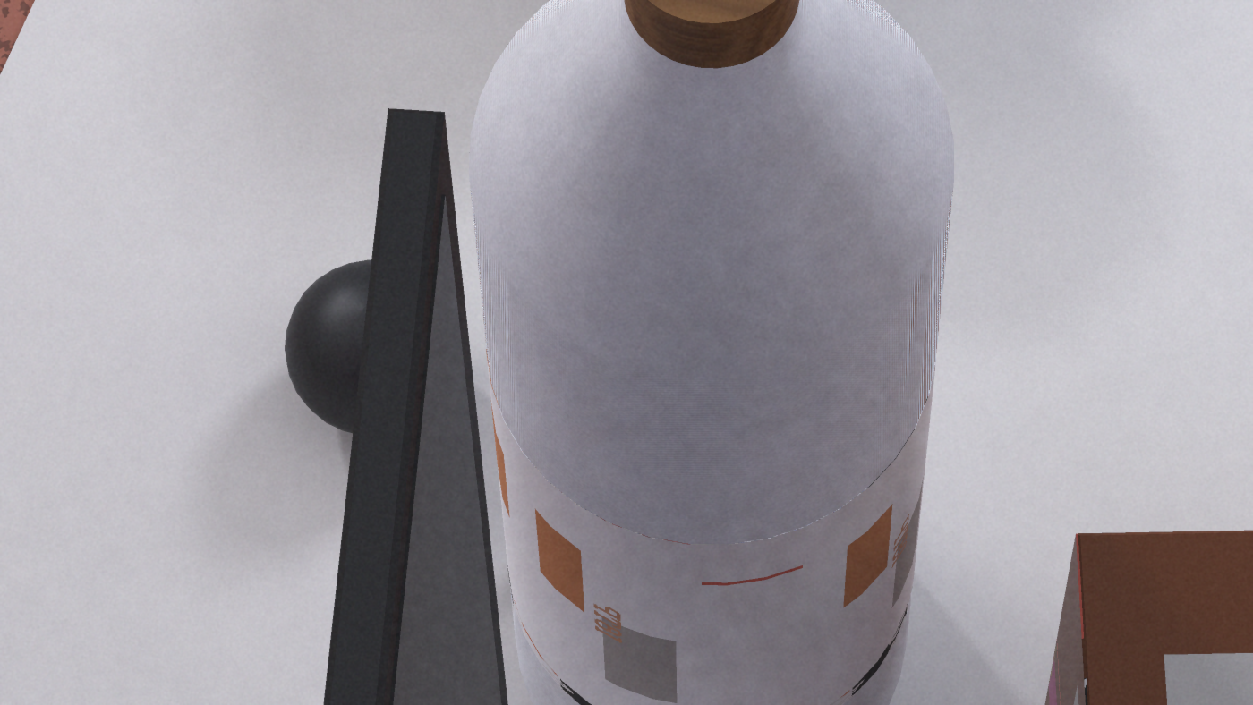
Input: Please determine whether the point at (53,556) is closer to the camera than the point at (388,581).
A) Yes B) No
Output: B)
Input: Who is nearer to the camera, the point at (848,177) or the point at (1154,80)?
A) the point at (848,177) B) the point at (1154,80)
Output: A)
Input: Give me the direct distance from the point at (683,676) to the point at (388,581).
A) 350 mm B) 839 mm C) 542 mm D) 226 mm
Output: A)
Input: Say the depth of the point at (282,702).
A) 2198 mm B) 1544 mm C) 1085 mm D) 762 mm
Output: C)
